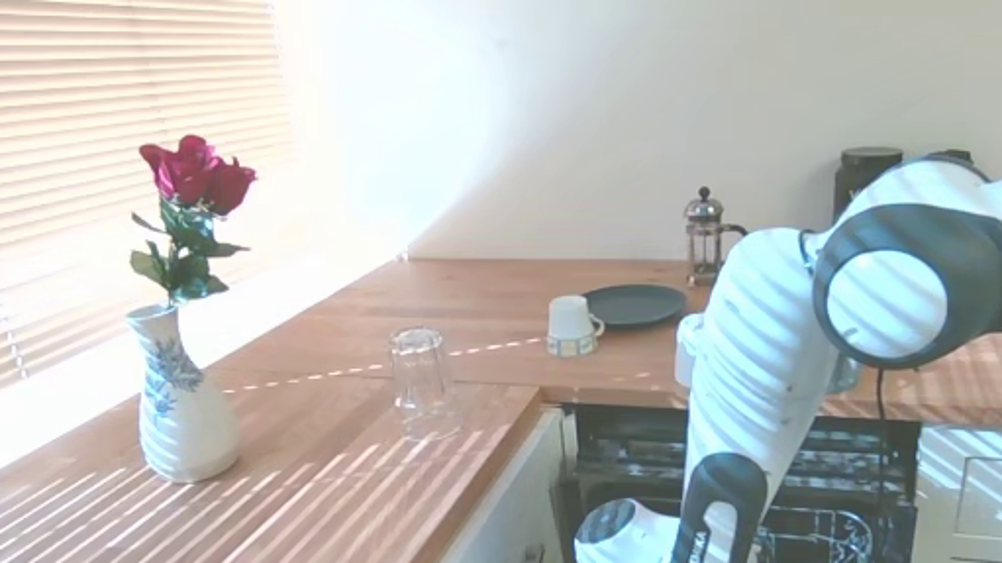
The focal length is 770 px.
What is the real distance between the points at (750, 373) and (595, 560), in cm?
26.8
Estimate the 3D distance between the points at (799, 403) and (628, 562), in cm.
25.1
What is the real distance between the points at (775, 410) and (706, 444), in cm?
6.3
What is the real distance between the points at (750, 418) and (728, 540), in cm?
10.4
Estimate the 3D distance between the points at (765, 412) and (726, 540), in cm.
11.1
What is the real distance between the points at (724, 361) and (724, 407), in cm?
3.7
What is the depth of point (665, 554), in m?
0.771
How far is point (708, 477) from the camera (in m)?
0.630
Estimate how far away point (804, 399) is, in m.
0.627
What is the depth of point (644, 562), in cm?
77.2
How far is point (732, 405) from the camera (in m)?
0.629
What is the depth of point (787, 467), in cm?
63.4
